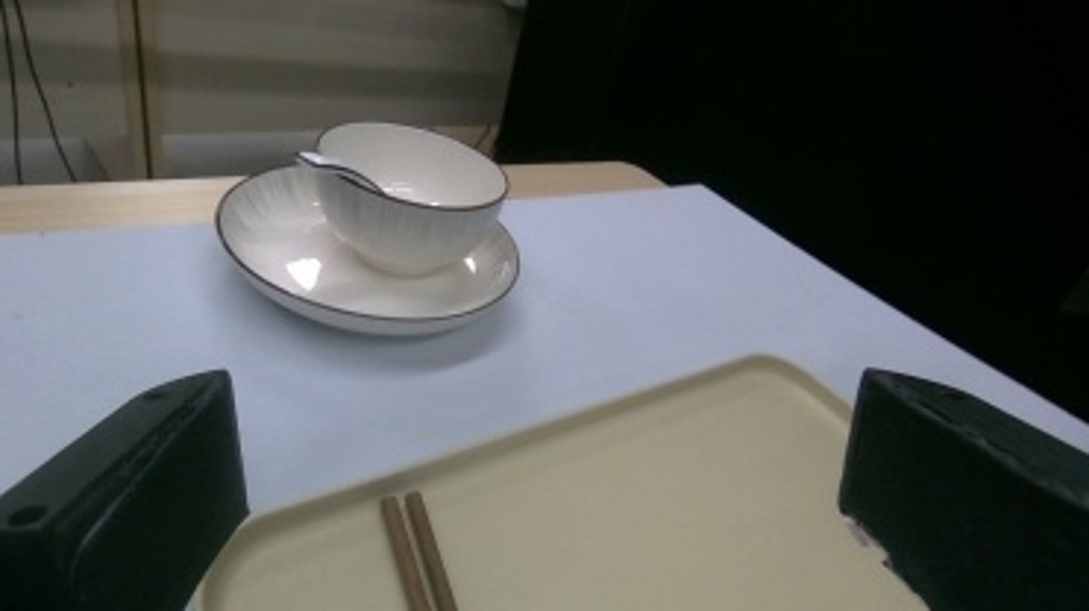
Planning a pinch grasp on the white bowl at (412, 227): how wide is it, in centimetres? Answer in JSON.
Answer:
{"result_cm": 10.7}
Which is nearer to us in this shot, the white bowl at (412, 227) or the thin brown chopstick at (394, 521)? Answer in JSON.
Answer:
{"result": "thin brown chopstick"}
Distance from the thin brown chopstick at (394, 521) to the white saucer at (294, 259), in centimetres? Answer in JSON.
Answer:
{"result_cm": 19.1}
